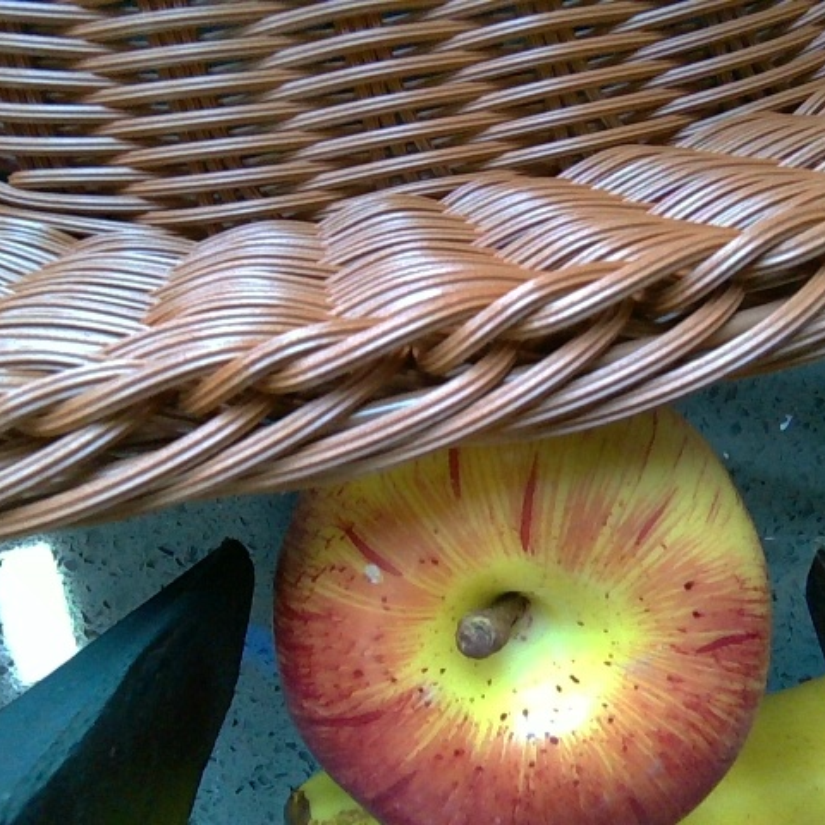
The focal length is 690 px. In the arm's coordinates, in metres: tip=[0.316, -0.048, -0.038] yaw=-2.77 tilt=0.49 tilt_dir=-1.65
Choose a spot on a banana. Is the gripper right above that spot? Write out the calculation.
Banana: pixel (796, 772)
Spot straight below the gripper: (521, 566)
Offset right in the image ≈ 0.059 m
Offset up in the image ≈ -0.046 m
Image right, in the arm's axes = (cos(yaw), sin(yaw)) = (cos(-2.77), sin(-2.77)) = (-0.932, -0.363)
Image up, in the arm's axes = (-sin(yaw), cos(yaw)) = (0.363, -0.932)
Move = offset right × image right + offset up × image up = 0.059 × (-0.932, -0.363) + (-0.046) × (0.363, -0.932) = (-0.072, 0.021) m
Goal = tip + move = (0.316, -0.048) + (-0.072, 0.021) = (0.244, -0.027) m
Length of the move = √((-0.072)² + 0.021²) = 0.075 m
Lined up (within 0.02 m)? 0.075 ≥ 0.02, so no
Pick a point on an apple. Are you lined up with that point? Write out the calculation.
Apple: pixel (525, 628)
Spot straight below the gripper: (521, 566)
Offset right in the image ≈ -0.001 m
Offset up in the image ≈ -0.007 m
Image right, in the arm's axes = (cos(yaw), sin(yaw)) = (cos(-2.77), sin(-2.77)) = (-0.932, -0.363)
Image up, in the arm's axes = (-sin(yaw), cos(yaw)) = (0.363, -0.932)
Move = offset right × image right + offset up × image up = -0.001 × (-0.932, -0.363) + (-0.007) × (0.363, -0.932) = (-0.002, 0.007) m
Goal = tip + move = (0.316, -0.048) + (-0.002, 0.007) = (0.314, -0.041) m
Length of the move = √((-0.002)² + 0.007²) = 0.007 m
Lined up (within 0.02 m)? 0.007 < 0.02, so yes
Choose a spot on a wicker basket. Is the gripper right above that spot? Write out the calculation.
Wicker basket: pixel (253, 244)
Spot straight below the gripper: (521, 566)
Offset right in the image ≈ -0.039 m
Offset up in the image ≈ 0.048 m
Image right, in the arm's axes = (cos(yaw), sin(yaw)) = (cos(-2.77), sin(-2.77)) = (-0.932, -0.363)
Image up, in the arm's axes = (-sin(yaw), cos(yaw)) = (0.363, -0.932)
Move = offset right × image right + offset up × image up = -0.039 × (-0.932, -0.363) + 0.048 × (0.363, -0.932) = (0.054, -0.031) m
Goal = tip + move = (0.316, -0.048) + (0.054, -0.031) = (0.370, -0.079) m
Length of the move = √(0.054² + (-0.031)²) = 0.062 m
Lined up (within 0.02 m)? 0.062 ≥ 0.02, so no
